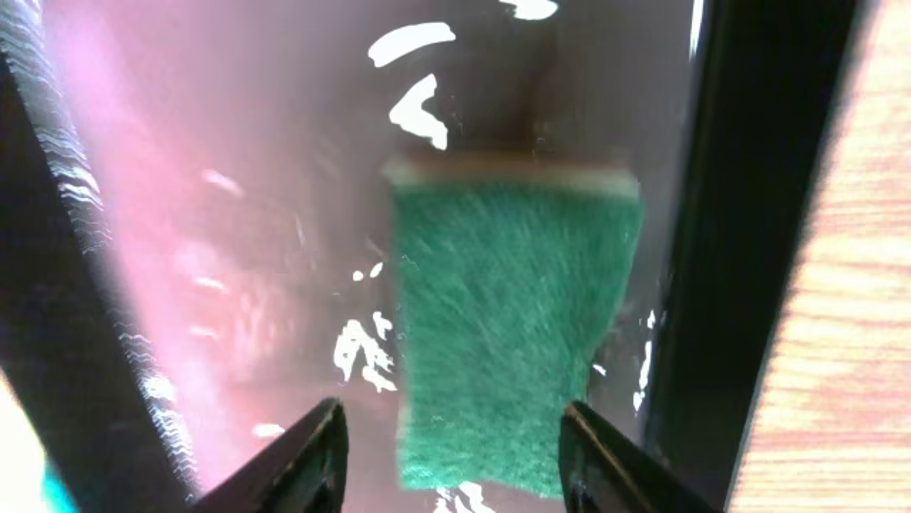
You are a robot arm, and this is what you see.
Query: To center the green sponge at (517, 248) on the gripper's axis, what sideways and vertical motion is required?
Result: 1.7 cm to the right, 2.2 cm up
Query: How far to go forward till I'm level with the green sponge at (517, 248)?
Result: 3.9 cm
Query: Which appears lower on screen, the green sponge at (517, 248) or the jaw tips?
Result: the jaw tips
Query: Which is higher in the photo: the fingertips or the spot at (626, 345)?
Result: the spot at (626, 345)
